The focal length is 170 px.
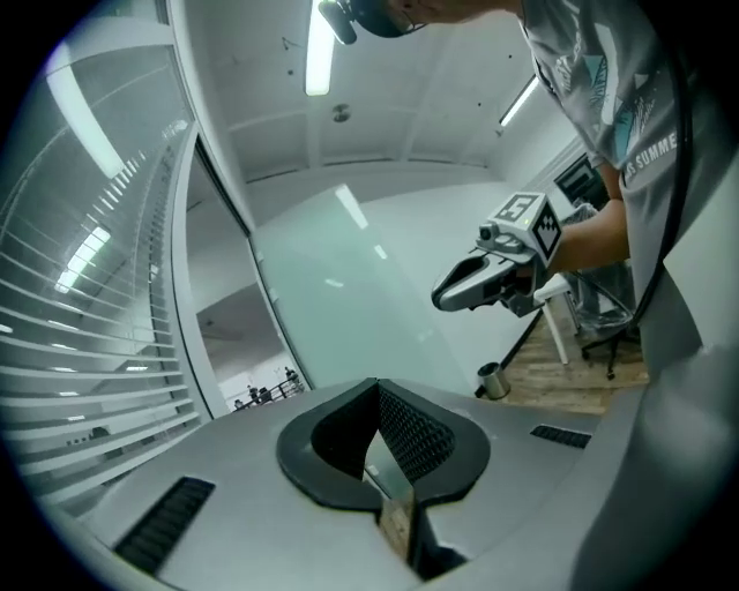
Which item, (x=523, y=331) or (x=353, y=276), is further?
(x=523, y=331)

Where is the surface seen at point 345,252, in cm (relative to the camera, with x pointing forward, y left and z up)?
(127.8, 19.3, 32.0)

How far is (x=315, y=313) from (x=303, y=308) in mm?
96

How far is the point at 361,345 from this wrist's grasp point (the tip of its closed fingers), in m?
1.103

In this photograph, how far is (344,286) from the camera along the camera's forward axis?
4.037ft

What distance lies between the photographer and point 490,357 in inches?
69.30

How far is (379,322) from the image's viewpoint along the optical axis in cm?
121.4

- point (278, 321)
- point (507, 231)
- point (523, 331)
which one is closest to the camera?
point (507, 231)

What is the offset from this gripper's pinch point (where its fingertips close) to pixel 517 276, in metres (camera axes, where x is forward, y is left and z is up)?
(0.070, -0.174, 0.076)

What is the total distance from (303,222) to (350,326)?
0.891 metres

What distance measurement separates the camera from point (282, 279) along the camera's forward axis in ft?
3.887

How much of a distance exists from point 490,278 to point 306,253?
126.2cm

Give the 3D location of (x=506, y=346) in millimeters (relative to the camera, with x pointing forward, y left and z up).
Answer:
(1832, -1696, -659)

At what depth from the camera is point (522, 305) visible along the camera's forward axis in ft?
0.656

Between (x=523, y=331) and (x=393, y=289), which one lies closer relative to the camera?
(x=393, y=289)

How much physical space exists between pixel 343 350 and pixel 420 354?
0.554 m

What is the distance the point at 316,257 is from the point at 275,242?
0.366m

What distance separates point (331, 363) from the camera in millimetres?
1123

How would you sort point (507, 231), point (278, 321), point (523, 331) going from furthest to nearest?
point (523, 331), point (278, 321), point (507, 231)

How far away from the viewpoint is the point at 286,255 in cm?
121.8

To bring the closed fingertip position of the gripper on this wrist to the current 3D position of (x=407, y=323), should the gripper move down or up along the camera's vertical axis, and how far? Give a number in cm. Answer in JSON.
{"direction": "down", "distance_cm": 15.7}

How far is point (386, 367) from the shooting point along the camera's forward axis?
1158 mm

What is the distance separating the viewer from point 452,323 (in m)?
1.776

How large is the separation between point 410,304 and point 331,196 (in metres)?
1.087

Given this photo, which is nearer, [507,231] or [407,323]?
[507,231]

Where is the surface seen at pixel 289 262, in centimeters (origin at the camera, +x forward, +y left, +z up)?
(121.2, 61.1, 23.9)

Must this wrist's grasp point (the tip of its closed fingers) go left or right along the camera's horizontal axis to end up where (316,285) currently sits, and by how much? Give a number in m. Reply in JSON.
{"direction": "left", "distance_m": 0.397}
